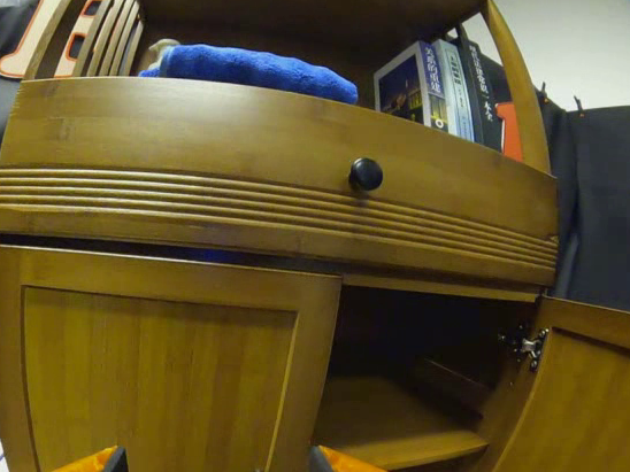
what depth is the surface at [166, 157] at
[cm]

23.4 centimeters

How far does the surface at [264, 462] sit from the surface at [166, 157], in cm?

28.8 centimeters

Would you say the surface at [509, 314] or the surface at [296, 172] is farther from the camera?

the surface at [509, 314]

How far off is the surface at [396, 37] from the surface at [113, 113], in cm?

64.2 centimeters

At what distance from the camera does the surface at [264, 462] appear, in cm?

25.4 centimeters

